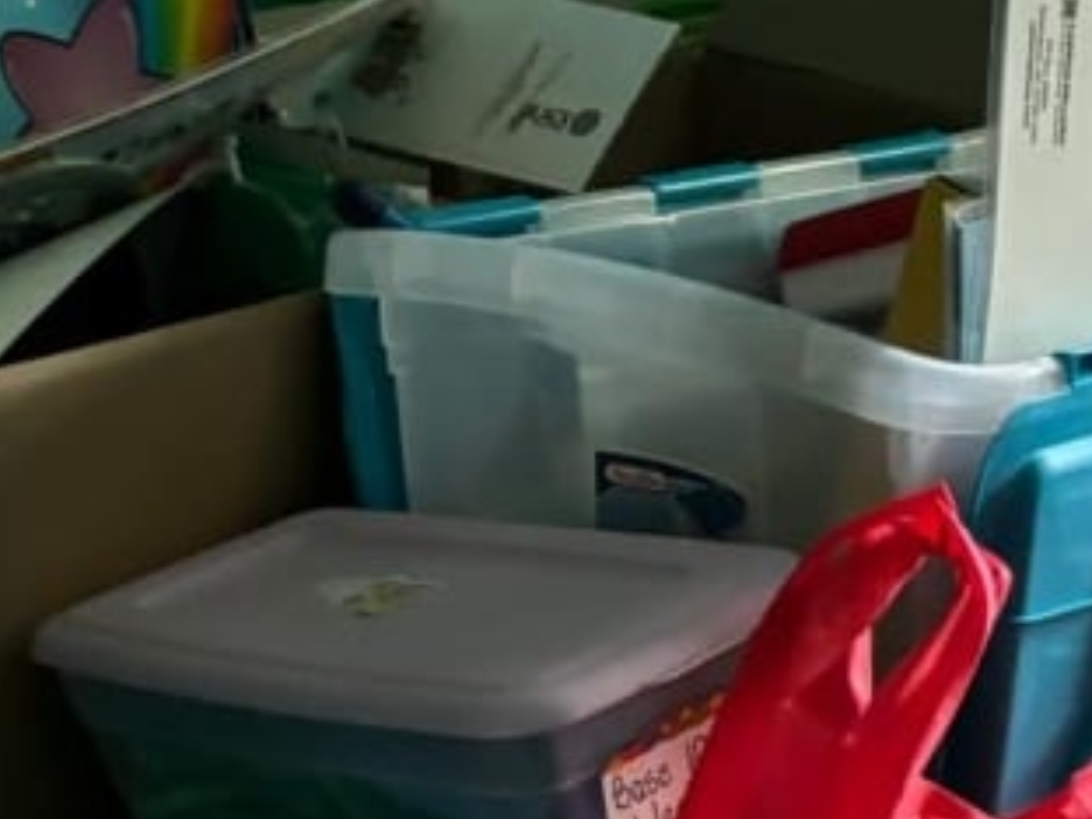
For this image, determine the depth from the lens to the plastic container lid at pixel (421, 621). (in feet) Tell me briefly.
Estimated at 6 ft.

